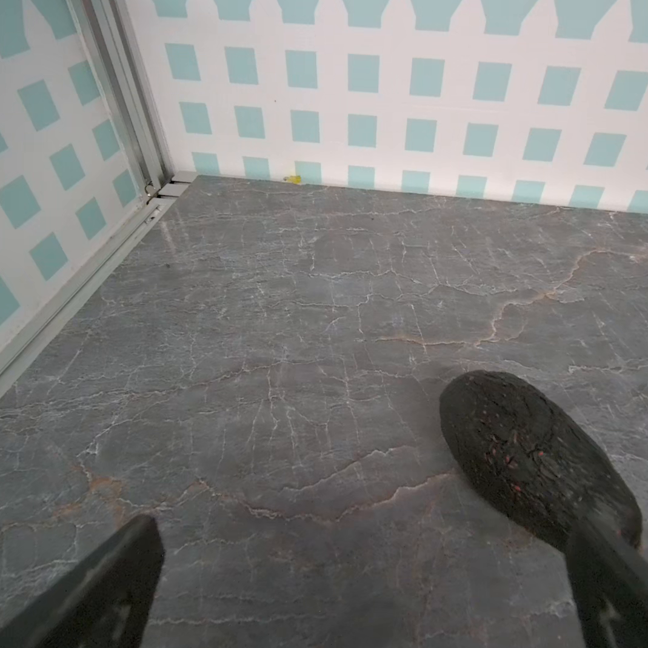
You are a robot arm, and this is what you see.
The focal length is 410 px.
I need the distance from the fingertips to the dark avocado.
104 mm

